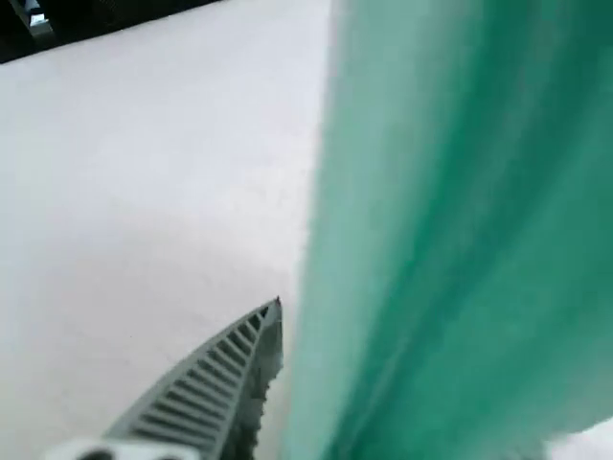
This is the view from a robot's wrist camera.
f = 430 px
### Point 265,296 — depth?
I'd estimate 9.6 inches.

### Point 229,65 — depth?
I'd estimate 13.7 inches.

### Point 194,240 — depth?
I'd estimate 10.7 inches.

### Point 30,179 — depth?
I'd estimate 12.5 inches.

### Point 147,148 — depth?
I'd estimate 12.4 inches.

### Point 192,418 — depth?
I'd estimate 3.3 inches.

